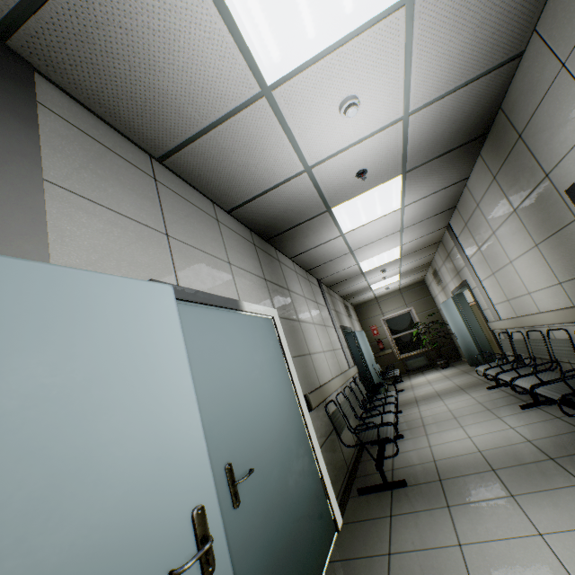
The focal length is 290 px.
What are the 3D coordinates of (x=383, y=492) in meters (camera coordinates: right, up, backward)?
(1.02, -2.18, -3.05)

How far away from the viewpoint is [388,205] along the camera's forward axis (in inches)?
168

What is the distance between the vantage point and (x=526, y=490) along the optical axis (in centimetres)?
234

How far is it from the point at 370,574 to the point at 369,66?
142 inches

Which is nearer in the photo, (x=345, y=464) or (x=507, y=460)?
(x=507, y=460)

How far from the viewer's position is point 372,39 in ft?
6.23

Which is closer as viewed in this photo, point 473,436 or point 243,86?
point 243,86

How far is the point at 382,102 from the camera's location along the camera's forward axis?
2420 mm

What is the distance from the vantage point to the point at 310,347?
163 inches

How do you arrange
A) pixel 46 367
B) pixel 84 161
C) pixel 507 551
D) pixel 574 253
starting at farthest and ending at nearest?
pixel 574 253 > pixel 507 551 > pixel 84 161 > pixel 46 367

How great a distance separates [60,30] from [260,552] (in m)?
2.91

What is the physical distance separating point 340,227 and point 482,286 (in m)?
3.24

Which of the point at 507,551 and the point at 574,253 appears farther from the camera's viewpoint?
the point at 574,253

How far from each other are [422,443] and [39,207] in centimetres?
479

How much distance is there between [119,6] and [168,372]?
5.71 ft

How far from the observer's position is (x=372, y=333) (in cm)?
1195

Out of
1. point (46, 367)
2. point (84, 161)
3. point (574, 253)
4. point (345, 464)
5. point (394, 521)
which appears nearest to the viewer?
point (46, 367)

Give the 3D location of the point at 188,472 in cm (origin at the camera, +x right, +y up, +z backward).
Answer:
(-40, -74, -115)

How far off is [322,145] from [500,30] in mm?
1486

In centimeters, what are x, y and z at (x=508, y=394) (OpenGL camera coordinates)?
(376, -182, -489)

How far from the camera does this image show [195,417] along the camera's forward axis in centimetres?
129

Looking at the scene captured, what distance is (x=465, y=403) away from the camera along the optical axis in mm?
5188

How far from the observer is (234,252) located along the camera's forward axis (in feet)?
9.83
